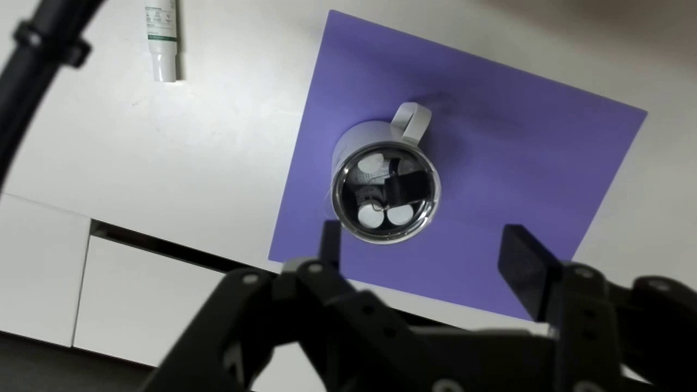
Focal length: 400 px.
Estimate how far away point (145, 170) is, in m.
0.40
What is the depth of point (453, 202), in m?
0.42
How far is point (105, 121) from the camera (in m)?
0.38
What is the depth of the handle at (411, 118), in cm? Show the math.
Real size ~ 2.9 cm
Edge pixels: (402, 138), (419, 104)
Size in the image = sqrt((419 - 402)**2 + (138 - 104)**2) = 38 px
Depth = focal length * real size / size in the image = 400 * 2.9 / 38 = 30.5 cm
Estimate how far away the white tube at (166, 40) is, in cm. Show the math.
Real size ~ 2.2 cm
Edge pixels: (148, 41), (176, 40)
Size in the image = sqrt((176 - 148)**2 + (41 - 40)**2) = 28 px
Depth = focal length * real size / size in the image = 400 * 2.2 / 28 = 31.4 cm
